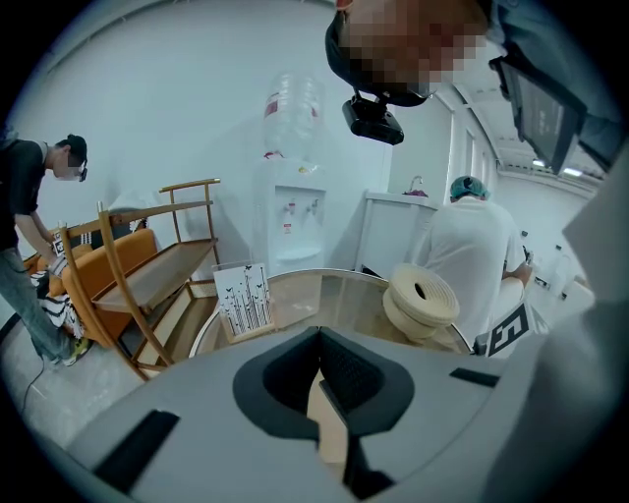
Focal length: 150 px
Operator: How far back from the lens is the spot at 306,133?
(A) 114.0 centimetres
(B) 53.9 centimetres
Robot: (B) 53.9 centimetres
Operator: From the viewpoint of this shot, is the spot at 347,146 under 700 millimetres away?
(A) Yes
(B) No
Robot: (B) No
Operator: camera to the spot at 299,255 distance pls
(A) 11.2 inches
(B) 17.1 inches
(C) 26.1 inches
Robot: (C) 26.1 inches
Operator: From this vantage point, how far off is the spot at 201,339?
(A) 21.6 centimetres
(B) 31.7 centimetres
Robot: (A) 21.6 centimetres
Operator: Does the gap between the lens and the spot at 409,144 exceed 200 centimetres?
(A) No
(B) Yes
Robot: (A) No
